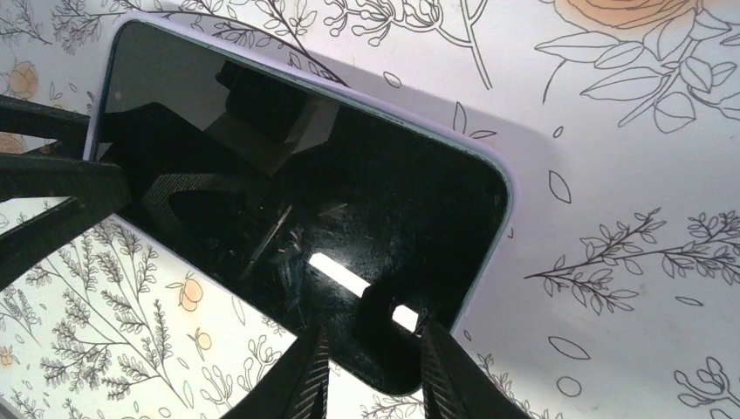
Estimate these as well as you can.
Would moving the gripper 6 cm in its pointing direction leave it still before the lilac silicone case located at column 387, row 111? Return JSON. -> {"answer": false}
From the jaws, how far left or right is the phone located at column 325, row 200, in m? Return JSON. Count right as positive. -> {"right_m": -0.017}
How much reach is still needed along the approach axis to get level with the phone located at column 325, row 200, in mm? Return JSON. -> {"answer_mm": 35}
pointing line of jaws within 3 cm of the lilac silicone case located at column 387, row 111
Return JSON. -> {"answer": false}
